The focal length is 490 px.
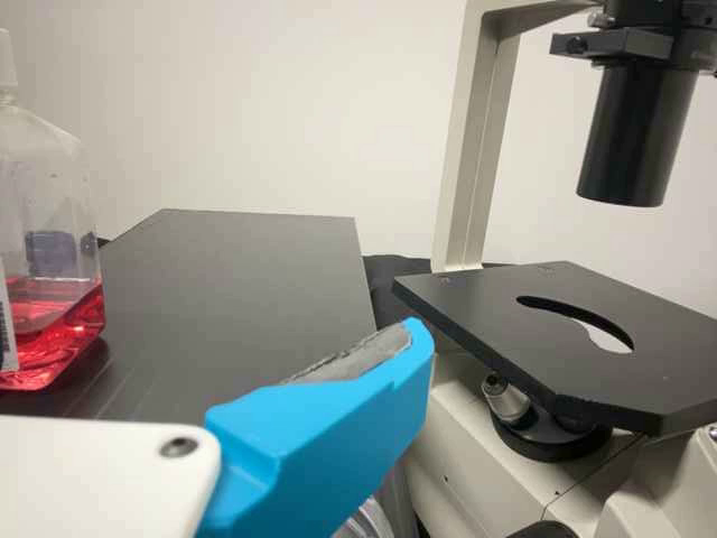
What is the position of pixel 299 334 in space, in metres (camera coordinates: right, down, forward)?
(-0.039, 0.043, 0.316)

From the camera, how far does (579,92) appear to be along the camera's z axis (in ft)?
3.112

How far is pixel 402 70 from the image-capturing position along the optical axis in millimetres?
924

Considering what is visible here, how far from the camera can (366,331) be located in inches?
12.85

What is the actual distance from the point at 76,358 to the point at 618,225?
104.2 cm

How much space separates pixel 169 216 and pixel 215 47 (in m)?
0.468

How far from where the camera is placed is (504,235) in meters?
1.039

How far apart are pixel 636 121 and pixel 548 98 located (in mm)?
768

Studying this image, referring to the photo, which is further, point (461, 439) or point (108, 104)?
point (108, 104)

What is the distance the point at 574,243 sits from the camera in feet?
3.434

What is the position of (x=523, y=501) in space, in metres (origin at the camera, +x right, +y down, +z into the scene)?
(0.098, 0.139, 0.293)

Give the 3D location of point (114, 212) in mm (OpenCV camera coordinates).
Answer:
(-501, -114, 1010)

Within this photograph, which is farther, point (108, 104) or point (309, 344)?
point (108, 104)

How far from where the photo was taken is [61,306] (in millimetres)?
248

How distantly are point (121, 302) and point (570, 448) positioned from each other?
0.311m

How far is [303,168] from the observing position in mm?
979

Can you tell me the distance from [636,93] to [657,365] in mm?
142

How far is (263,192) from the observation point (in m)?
0.995

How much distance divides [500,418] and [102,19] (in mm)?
962

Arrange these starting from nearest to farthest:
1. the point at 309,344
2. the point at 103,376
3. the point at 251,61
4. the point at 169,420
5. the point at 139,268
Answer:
the point at 169,420, the point at 103,376, the point at 309,344, the point at 139,268, the point at 251,61

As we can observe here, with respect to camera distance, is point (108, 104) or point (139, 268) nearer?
point (139, 268)

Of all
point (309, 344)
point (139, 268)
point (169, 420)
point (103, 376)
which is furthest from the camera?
point (139, 268)

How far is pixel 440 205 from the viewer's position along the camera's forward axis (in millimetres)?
412
